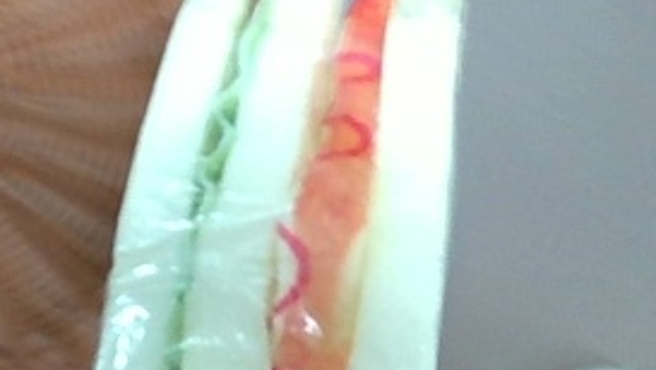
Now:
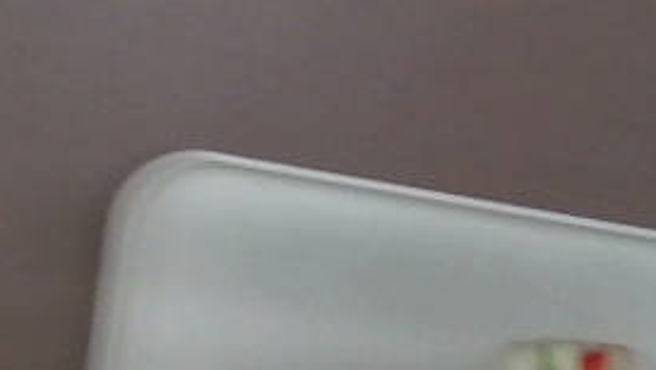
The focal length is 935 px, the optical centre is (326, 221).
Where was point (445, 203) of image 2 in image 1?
out of view
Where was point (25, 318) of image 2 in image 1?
out of view
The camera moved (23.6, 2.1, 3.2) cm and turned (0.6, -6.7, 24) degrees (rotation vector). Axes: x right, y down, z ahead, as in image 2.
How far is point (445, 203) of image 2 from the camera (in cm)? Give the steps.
In image 1: out of view, so can't triangulate
Depth ≈ 36.9 cm
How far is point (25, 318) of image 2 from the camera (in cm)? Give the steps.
In image 1: out of view, so can't triangulate
Depth ≈ 37.1 cm
